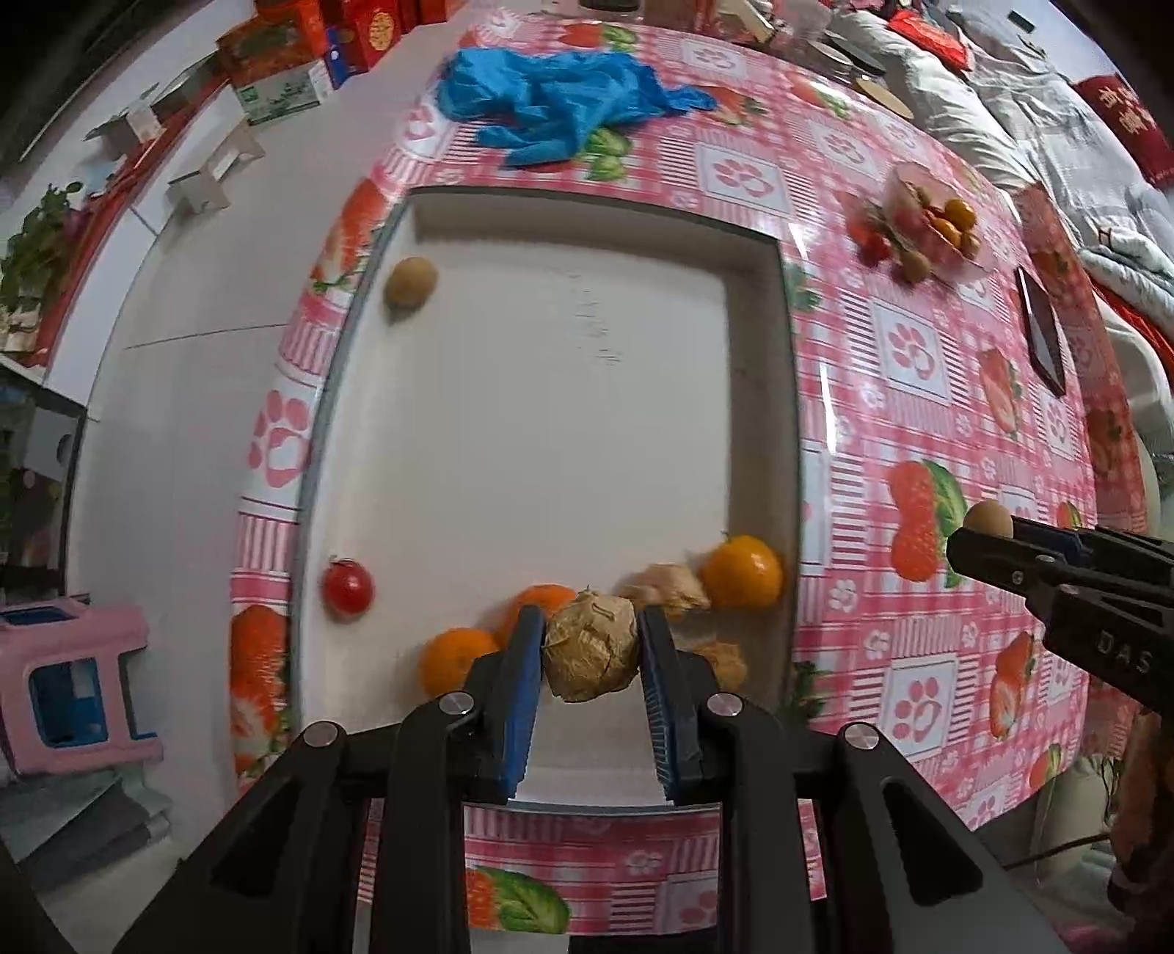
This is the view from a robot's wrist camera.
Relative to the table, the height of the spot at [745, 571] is 1.2 inches.
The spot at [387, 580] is 0.0 inches above the table.
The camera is 8.1 inches above the table.
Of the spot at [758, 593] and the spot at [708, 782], the spot at [758, 593] is lower.
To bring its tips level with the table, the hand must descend 2.9 inches.
